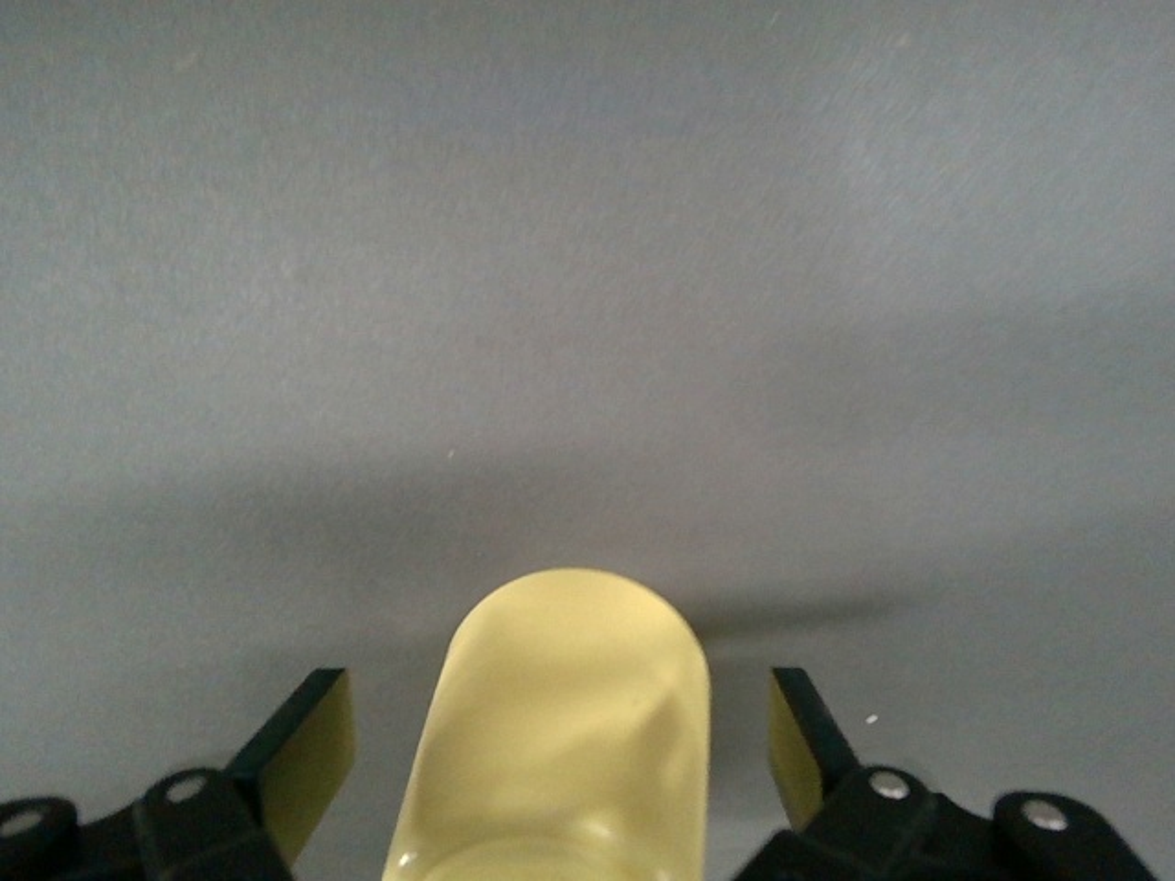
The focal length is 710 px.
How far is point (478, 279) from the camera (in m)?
0.18
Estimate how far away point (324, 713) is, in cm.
13.7
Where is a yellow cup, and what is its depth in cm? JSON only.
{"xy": [560, 762], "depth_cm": 13.0}
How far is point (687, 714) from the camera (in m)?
0.16
